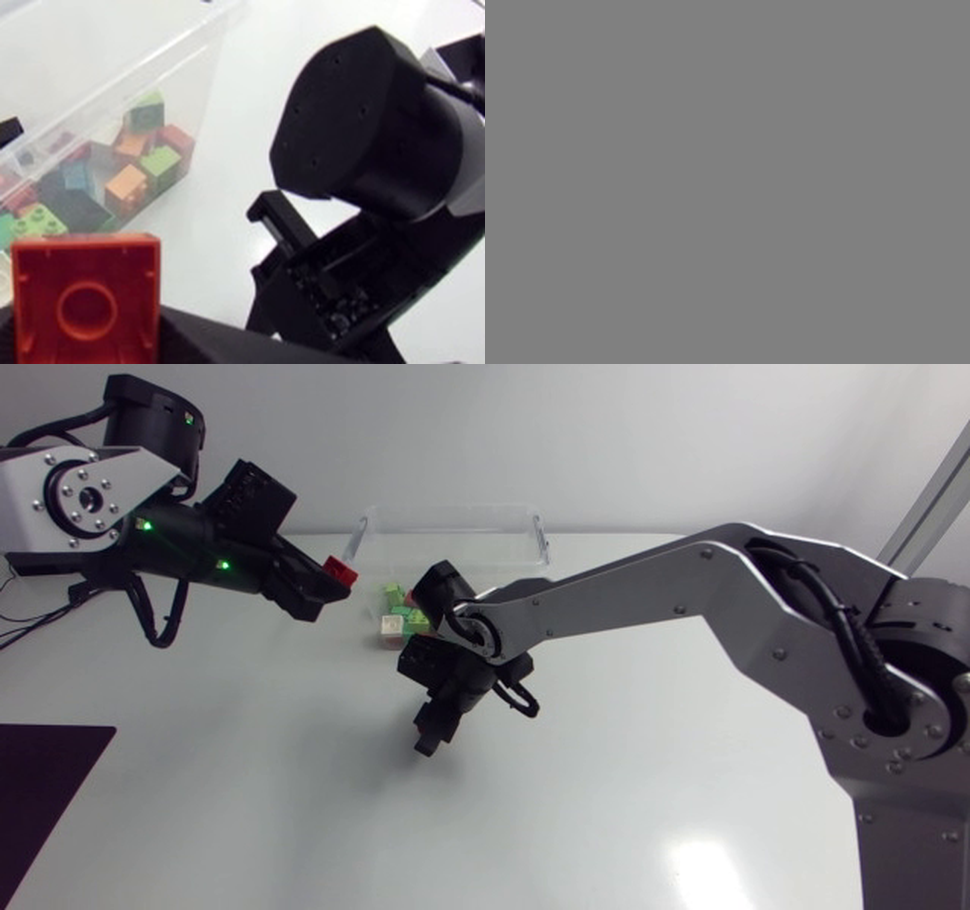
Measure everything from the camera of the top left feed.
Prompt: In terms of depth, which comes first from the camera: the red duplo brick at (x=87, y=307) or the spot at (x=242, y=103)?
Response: The red duplo brick at (x=87, y=307).

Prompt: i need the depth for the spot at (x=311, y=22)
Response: 63.8 cm.

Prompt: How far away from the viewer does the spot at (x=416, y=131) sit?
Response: 15.5 cm.

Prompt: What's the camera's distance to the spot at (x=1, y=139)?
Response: 34.1 cm.

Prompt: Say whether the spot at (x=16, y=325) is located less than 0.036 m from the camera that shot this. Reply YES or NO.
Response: NO.

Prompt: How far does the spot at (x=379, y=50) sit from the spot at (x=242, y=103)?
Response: 35.5 cm.

